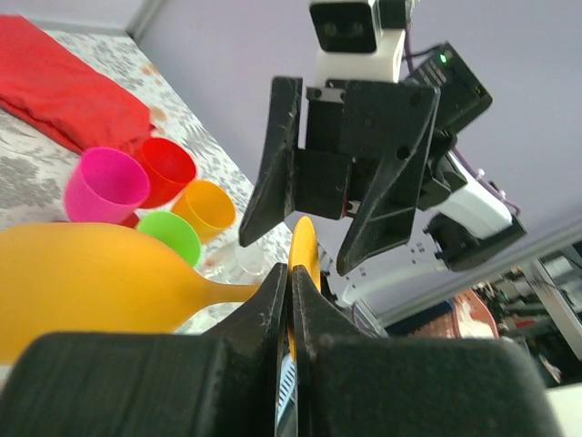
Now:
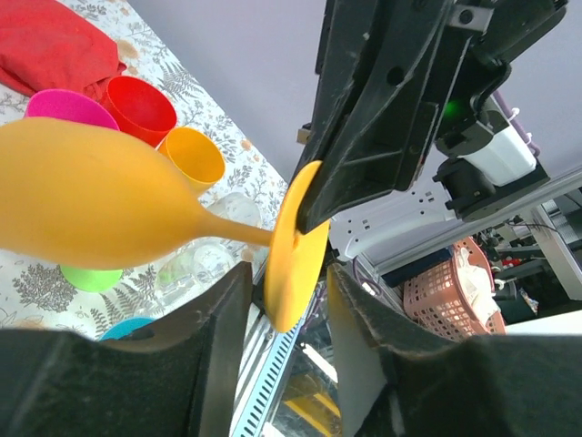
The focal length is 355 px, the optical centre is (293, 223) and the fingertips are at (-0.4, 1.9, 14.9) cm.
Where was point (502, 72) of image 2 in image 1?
[448, 141]
